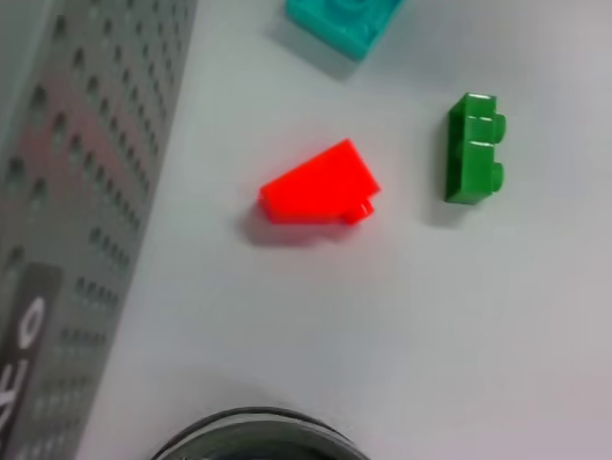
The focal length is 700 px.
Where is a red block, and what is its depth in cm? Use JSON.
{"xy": [332, 187], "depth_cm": 21.0}
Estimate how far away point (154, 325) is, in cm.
21.6
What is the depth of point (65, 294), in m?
0.14
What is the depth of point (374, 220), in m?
0.22
